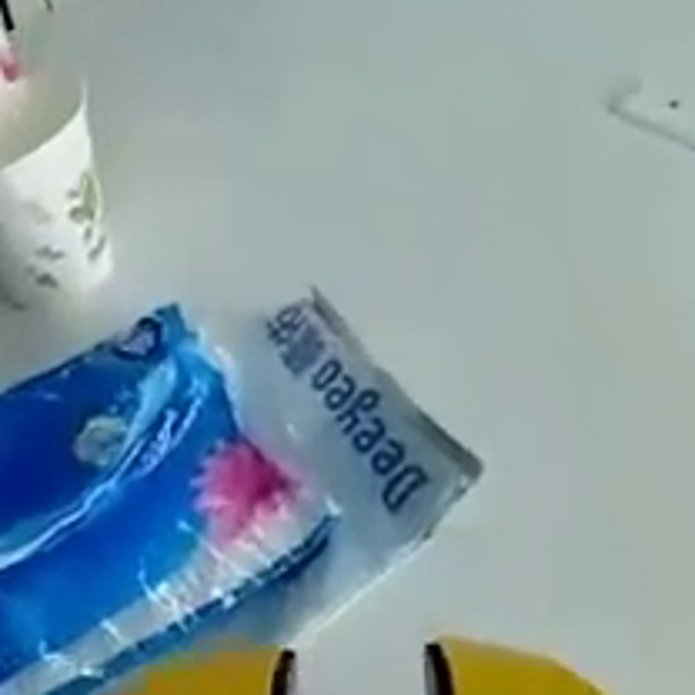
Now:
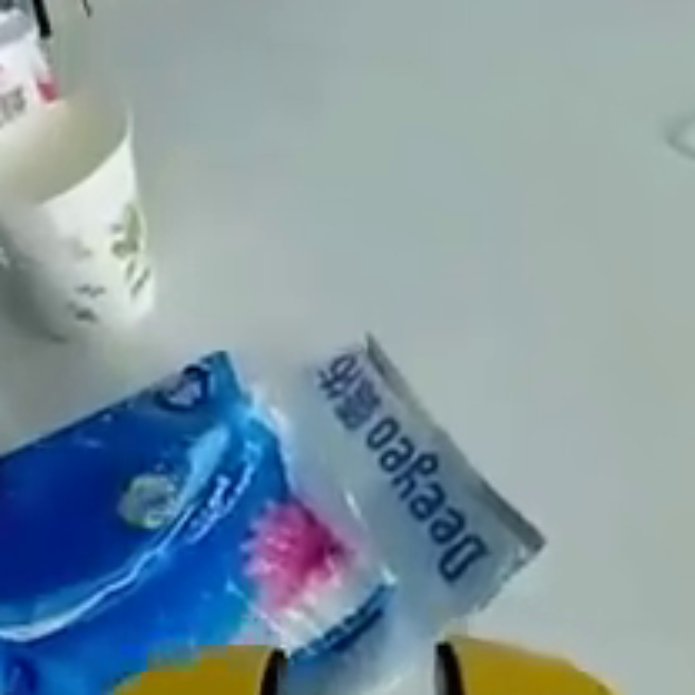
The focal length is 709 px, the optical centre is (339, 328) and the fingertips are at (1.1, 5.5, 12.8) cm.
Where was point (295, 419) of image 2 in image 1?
[241, 361]
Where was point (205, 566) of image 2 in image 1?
[156, 500]
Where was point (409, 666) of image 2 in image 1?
[355, 593]
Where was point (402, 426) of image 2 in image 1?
[345, 366]
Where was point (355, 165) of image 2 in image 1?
[306, 137]
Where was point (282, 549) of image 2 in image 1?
[230, 485]
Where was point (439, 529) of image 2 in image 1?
[380, 460]
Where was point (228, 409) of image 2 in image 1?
[176, 349]
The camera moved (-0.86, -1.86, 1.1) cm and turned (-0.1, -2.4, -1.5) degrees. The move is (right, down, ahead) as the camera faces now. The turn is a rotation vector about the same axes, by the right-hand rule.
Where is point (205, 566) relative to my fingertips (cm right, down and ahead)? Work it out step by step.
Same point in image 1: (156, 500)
Lens distortion: too large to triangulate
Estimated depth ≈ 18.7 cm
Right of the camera ≈ -3.7 cm
Down from the camera ≈ 6.6 cm
From the fingertips = (right, down, depth) − fingertips = (-3.7, 6.6, 18.7) − (1.1, 5.5, 12.8) = (-4.8, 1.1, 5.9) cm
Between the fingers? no
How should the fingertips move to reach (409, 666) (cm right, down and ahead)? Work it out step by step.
Same point in image 1: (355, 593)
Lens distortion: too large to triangulate
Estimated depth ≈ 17.8 cm
Right of the camera ≈ 1.9 cm
Down from the camera ≈ 9.3 cm
From the fingertips = (right, down, depth) − fingertips = (1.9, 9.3, 17.8) − (1.1, 5.5, 12.8) = (0.8, 3.8, 5.0) cm
Between the fingers? no
